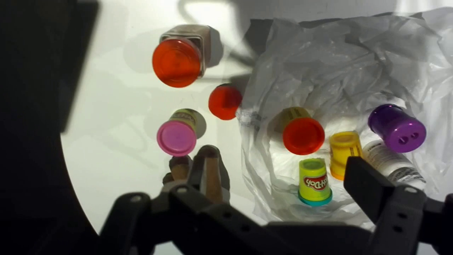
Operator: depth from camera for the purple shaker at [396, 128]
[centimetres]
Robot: Approx. 30.6 centimetres
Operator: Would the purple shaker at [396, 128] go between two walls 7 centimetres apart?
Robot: Yes
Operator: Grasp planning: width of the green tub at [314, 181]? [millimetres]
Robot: Approx. 41 millimetres
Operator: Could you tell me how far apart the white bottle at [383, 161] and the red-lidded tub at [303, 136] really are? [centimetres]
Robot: Approx. 10.9 centimetres
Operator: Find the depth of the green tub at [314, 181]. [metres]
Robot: Approx. 0.369 metres
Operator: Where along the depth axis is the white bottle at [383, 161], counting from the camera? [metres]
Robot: Approx. 0.329 metres
